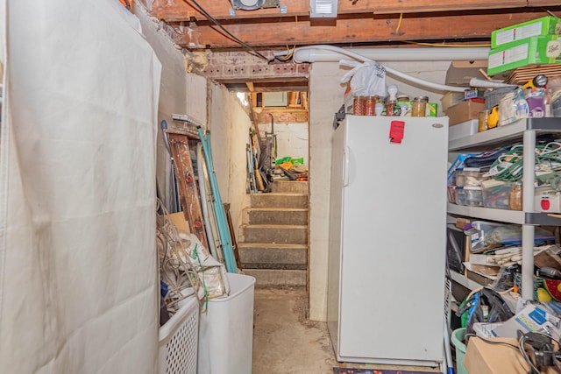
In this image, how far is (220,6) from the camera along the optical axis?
170 centimetres

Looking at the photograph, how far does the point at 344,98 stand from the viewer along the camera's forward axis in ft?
7.13

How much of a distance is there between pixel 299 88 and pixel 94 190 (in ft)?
8.07

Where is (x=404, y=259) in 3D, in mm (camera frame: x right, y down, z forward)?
(809, 475, 1793)

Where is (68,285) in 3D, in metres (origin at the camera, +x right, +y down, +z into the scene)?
(-0.46, 0.22, 0.60)

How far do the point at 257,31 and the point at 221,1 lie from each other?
0.41m

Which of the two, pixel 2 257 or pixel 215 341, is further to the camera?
pixel 215 341

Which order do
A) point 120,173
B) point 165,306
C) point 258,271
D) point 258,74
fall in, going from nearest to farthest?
point 120,173
point 165,306
point 258,74
point 258,271

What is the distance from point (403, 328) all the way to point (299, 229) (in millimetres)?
1739

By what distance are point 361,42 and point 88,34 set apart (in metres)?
2.09

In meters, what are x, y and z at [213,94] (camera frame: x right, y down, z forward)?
(-0.63, -0.87, 2.56)

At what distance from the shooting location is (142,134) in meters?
0.85

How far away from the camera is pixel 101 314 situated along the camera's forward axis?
69 cm

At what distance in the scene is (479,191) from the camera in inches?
66.2

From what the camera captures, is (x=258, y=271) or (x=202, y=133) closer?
(x=202, y=133)

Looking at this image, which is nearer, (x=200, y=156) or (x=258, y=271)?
(x=200, y=156)

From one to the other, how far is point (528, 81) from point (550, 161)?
47cm

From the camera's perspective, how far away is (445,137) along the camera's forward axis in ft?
5.79

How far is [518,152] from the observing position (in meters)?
1.45

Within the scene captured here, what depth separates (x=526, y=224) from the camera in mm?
1324

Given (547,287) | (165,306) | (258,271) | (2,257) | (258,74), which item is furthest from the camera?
(258,271)

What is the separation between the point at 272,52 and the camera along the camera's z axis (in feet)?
7.62

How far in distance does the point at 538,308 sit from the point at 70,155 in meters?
1.85
